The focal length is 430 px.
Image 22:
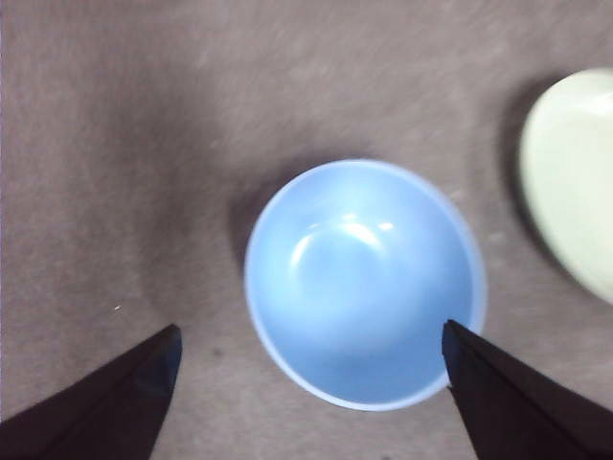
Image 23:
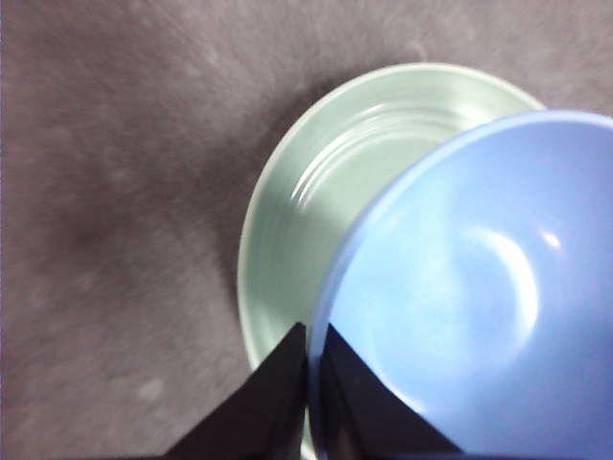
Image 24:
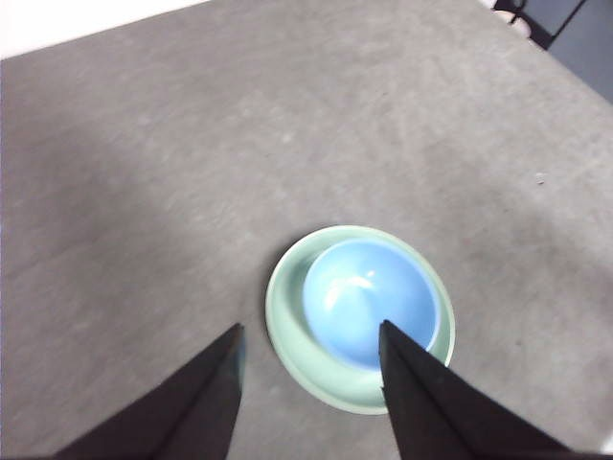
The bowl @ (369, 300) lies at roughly 476 mm from the camera.
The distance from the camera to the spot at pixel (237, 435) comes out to 391 mm.
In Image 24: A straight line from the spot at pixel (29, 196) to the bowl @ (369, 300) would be 376 mm long.
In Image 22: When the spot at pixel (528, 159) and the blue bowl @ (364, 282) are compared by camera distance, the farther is the spot at pixel (528, 159).
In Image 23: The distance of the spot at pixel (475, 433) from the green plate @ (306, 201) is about 113 mm.
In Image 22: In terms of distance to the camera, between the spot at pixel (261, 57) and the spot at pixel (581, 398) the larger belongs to the spot at pixel (261, 57).
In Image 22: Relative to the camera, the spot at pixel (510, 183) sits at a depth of 344 mm.
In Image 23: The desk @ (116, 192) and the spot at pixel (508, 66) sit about 221 mm from each other.
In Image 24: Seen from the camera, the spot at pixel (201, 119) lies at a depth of 558 mm.
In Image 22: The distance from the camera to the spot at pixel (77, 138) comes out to 273 mm.
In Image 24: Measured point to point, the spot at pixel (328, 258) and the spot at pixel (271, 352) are 109 mm apart.
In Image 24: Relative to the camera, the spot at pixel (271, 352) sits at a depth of 434 mm.
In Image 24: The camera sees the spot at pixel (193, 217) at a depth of 489 mm.
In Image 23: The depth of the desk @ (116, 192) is 187 mm.
